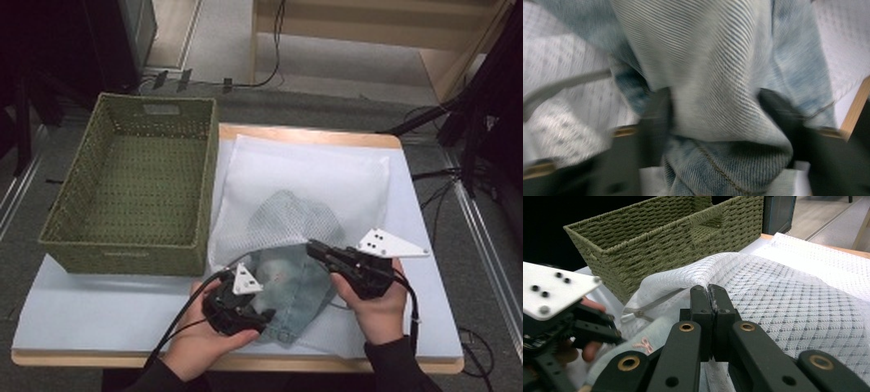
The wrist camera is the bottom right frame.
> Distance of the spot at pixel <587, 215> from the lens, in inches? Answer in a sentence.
From where the picture was taken, the spot at pixel <587, 215> is about 23.3 in away.
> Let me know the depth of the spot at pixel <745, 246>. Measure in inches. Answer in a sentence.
The distance from the camera to the spot at pixel <745, 246> is 16.5 in.
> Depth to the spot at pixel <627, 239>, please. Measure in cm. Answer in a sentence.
The camera is separated from the spot at pixel <627, 239> by 48.0 cm.
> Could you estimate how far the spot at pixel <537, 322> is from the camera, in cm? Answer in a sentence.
Along the camera's viewing axis, the spot at pixel <537, 322> is 14.0 cm out.
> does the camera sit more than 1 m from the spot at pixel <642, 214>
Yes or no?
No
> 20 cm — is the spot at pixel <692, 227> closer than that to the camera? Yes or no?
No
